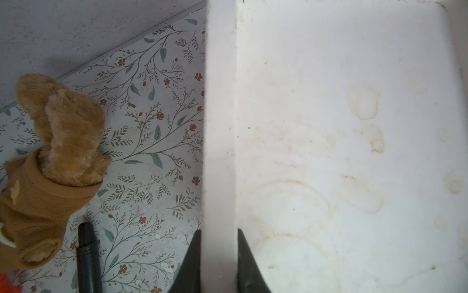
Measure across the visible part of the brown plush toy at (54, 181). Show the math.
Real span ≈ 23.6 cm
Edges: (42, 265), (68, 89)
Span in pixels = √((68 - 42)² + (265 - 89)²) = 178 px
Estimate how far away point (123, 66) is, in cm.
35.7
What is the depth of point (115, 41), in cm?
36.6
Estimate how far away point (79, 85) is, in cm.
35.3
